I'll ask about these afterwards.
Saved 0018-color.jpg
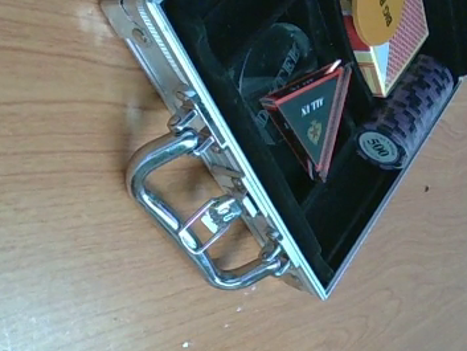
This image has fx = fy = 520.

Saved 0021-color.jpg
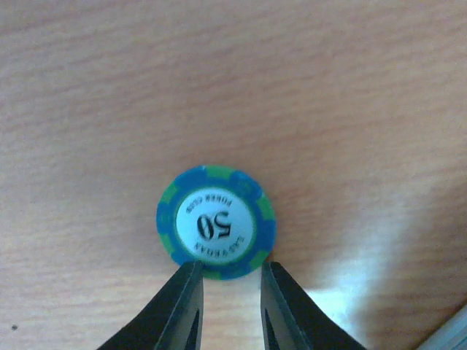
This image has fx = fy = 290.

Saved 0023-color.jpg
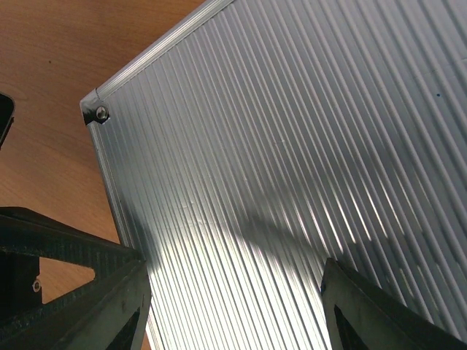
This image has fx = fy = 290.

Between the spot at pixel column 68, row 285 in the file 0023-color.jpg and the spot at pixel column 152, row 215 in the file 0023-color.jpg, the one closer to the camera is the spot at pixel column 152, row 215 in the file 0023-color.jpg.
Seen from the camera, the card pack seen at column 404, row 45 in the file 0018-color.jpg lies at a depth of 33 centimetres.
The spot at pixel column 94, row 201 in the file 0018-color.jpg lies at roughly 22 centimetres from the camera.
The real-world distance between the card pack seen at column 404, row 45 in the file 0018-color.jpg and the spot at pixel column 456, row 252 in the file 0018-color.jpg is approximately 32 centimetres.
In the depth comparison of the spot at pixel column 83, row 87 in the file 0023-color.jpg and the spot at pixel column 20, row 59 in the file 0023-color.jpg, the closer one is the spot at pixel column 83, row 87 in the file 0023-color.jpg.
